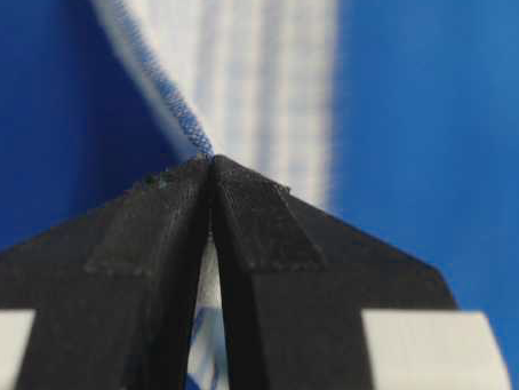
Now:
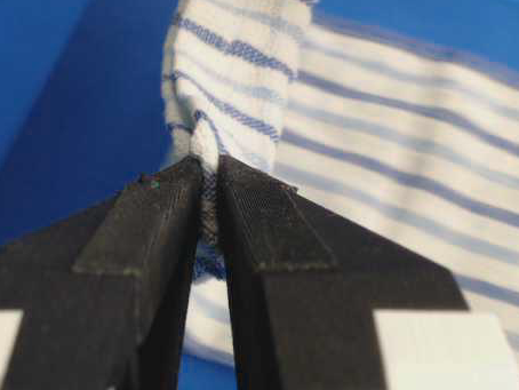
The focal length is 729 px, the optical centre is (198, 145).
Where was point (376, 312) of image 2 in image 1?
on the gripper
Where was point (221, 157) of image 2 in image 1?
moved
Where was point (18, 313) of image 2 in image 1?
on the gripper
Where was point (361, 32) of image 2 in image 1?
out of view
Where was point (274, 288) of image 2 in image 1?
on the gripper
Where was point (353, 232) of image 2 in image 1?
on the gripper
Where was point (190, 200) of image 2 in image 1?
on the gripper
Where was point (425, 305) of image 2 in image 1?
on the gripper
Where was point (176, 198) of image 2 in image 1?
on the gripper
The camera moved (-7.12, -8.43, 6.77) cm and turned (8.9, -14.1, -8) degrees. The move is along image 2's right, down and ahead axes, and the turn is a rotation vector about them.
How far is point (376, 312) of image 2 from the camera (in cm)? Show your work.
In image 1: it moves with the camera, so can't triangulate
Depth by eye ≈ 7.6 cm
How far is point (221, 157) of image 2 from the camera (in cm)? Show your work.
In image 1: it moved, so can't triangulate
Depth by eye ≈ 14.5 cm
